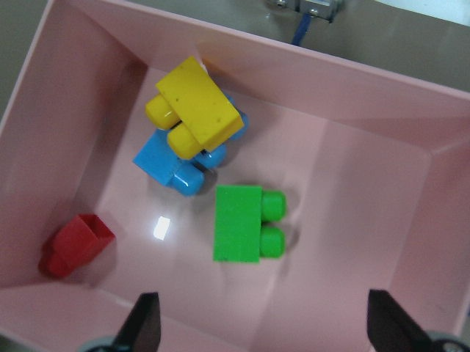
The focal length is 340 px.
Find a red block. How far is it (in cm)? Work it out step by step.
Pixel: (85, 236)
Opposite edges: (46, 272), (101, 220)
Span in the image = √((101 − 46)² + (272 − 220)²) = 76 px
Physical span ≈ 6.7 cm
Distance from the camera = focal length × physical span ÷ span in the image = 340 × 6.7 ÷ 76 = 30.0 cm
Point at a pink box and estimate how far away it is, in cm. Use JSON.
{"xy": [364, 144], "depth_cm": 30.0}
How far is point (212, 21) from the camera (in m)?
0.333
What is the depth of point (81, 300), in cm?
29.8
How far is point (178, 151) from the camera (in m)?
0.266
